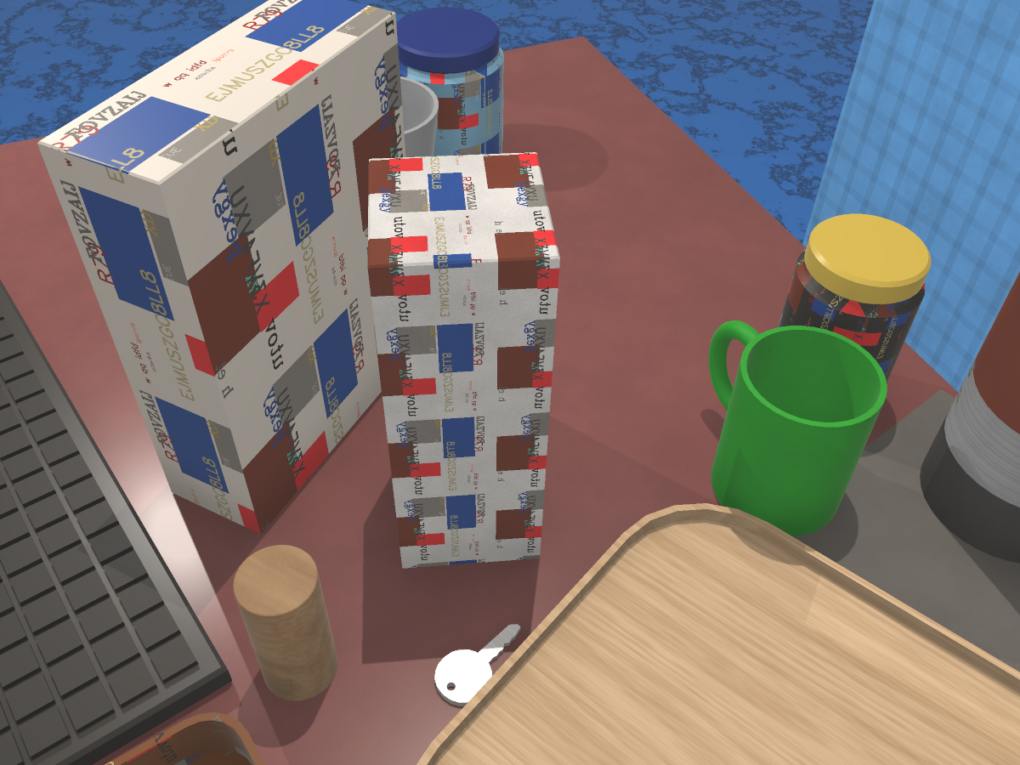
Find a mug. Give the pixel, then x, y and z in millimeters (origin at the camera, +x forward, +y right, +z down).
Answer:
[783, 447], at (450, 130, 31)

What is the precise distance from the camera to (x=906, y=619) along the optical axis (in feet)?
1.49

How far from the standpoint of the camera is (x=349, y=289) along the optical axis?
48.7 centimetres

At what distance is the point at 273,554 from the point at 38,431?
20.3cm

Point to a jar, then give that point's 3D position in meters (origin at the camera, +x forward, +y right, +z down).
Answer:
(457, 76), at (0.662, -0.037, -0.214)

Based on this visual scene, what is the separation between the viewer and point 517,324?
1.201 feet

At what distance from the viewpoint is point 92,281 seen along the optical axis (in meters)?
0.40

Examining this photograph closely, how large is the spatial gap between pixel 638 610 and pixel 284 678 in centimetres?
16.8

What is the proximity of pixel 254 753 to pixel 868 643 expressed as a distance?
0.924ft

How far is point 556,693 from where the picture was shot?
428mm

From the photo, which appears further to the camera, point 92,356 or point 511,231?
point 92,356

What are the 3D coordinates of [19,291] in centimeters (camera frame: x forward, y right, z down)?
(62.2, -32.2, -6.0)

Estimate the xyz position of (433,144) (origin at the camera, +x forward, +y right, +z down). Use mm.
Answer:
(630, -51, -158)

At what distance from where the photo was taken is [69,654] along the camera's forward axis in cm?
42.5

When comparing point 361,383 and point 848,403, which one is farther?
point 361,383

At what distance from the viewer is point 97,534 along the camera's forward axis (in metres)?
0.47

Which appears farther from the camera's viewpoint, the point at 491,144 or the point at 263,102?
the point at 491,144

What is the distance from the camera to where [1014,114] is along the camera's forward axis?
2.960 ft

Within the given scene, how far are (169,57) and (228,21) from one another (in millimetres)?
209
